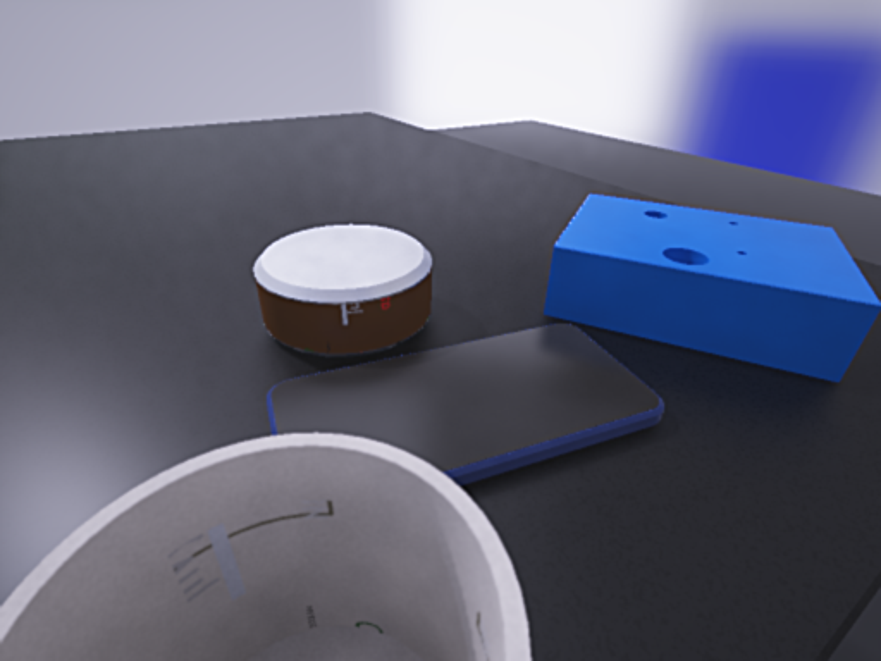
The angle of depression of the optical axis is 32°.
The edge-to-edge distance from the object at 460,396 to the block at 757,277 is 1.6 cm.
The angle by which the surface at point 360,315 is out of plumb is 0°.
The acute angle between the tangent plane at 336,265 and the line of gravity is 90°.
